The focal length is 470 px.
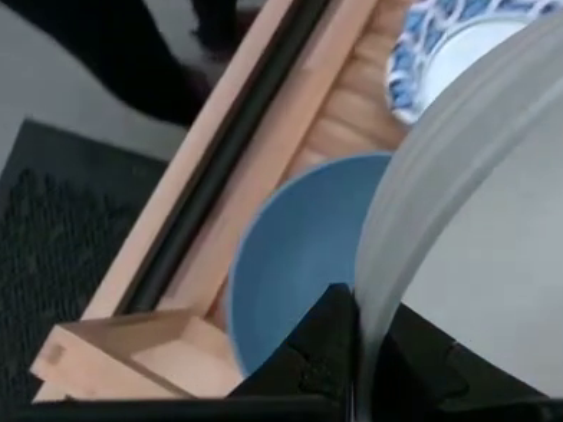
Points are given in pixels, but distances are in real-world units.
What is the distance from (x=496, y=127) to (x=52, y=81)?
1386mm

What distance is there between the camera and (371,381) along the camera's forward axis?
0.083 meters

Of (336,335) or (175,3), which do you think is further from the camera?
(175,3)

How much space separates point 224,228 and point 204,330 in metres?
0.074

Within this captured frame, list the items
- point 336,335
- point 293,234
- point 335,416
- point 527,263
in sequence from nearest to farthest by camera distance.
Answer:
point 335,416
point 336,335
point 527,263
point 293,234

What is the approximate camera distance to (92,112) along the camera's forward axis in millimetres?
1222

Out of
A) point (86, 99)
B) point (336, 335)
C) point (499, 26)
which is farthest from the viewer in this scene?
point (86, 99)

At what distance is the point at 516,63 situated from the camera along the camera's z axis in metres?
0.076

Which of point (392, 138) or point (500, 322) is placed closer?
point (500, 322)

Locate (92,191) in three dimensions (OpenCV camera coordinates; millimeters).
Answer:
(-319, -32, 813)

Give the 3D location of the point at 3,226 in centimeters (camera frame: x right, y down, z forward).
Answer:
(-51.7, 2.9, 89.9)

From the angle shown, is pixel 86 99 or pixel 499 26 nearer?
pixel 499 26

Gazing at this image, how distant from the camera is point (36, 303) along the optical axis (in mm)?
871

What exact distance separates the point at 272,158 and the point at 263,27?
95 mm

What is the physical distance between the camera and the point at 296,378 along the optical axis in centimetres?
6.3

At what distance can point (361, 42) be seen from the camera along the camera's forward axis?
0.358 m

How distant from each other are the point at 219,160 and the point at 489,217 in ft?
0.790

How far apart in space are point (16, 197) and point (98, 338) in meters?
0.820

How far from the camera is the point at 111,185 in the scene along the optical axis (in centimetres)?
79.8

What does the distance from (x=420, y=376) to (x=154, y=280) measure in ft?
0.965

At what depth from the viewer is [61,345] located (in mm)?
197

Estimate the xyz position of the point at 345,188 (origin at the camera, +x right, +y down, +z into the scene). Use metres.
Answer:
(0.031, -0.011, 0.223)

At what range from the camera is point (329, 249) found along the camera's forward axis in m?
0.240
